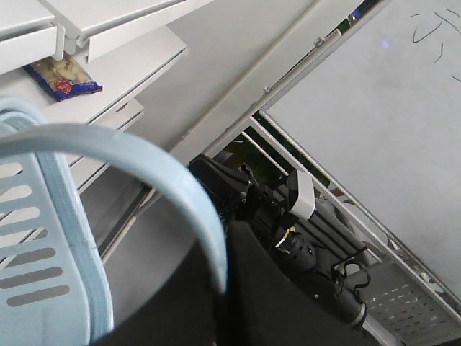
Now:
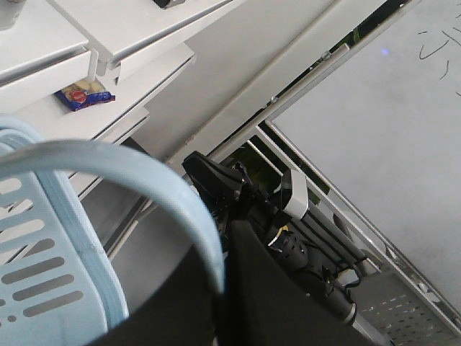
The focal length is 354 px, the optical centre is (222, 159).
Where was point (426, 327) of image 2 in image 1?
[429, 317]
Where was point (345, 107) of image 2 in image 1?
[339, 94]
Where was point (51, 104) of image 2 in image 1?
[35, 94]
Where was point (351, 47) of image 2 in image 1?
[343, 33]
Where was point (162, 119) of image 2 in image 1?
[158, 114]
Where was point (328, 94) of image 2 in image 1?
[322, 82]
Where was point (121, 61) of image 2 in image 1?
[90, 38]
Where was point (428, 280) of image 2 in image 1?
[430, 269]
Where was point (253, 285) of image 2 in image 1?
on the gripper
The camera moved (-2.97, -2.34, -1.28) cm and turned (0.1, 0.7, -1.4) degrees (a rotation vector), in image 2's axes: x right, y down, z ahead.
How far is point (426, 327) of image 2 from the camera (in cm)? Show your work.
In image 1: (429, 317)
Lens distortion: small
With the camera's turn undone = (429, 317) rotated by (-0.1, -0.7, 1.4) degrees = (420, 322)
Parallax in x = 420 − 426 = -6 px, too small to triangulate
Depth ≈ 120.1 cm
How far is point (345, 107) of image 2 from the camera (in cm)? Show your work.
In image 1: (339, 94)
Lens distortion: small
With the camera's turn undone = (339, 94) rotated by (-0.1, -0.7, 1.4) degrees = (336, 98)
Parallax in x = 336 − 345 = -9 px, too small to triangulate
Depth ≈ 100.4 cm
